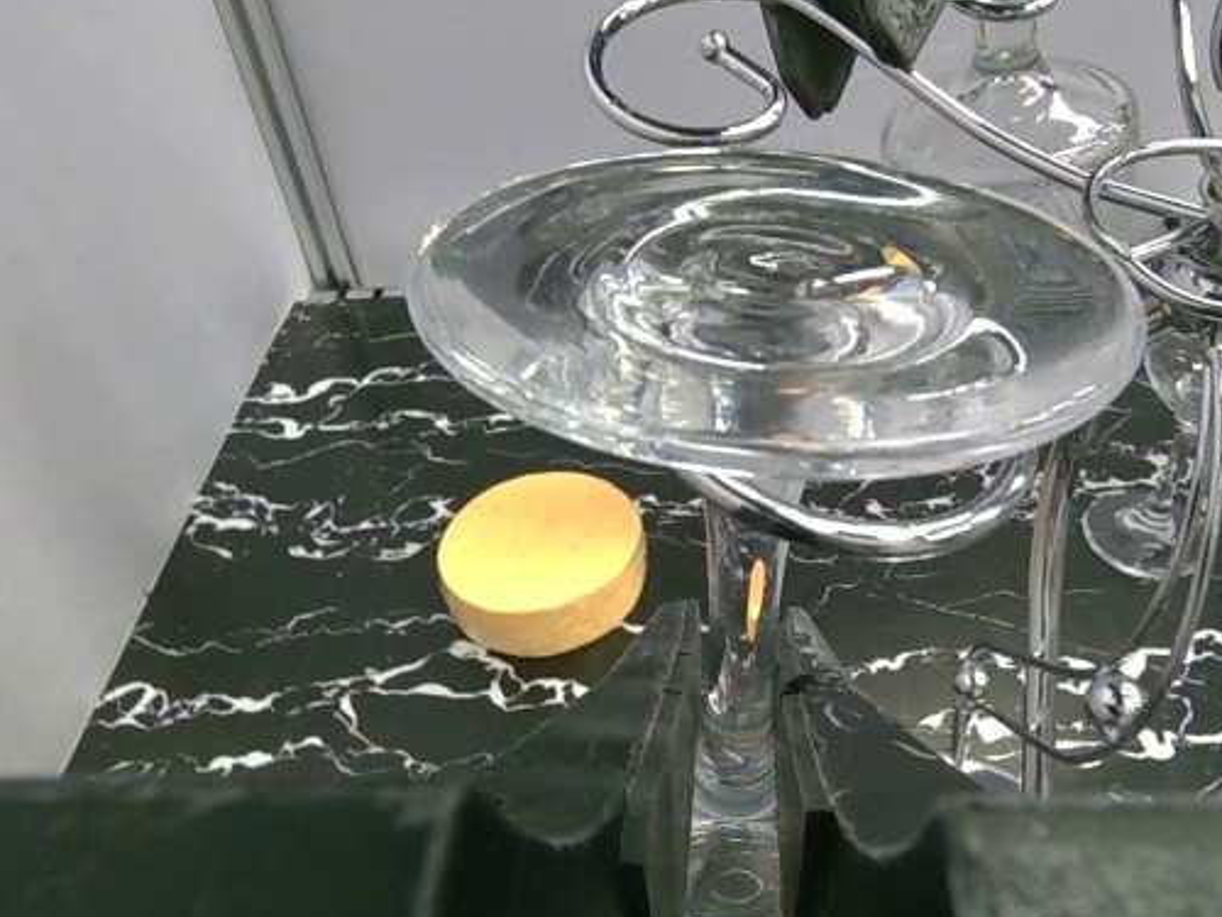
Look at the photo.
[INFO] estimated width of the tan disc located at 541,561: 0.106 metres
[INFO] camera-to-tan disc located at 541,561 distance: 0.495 metres
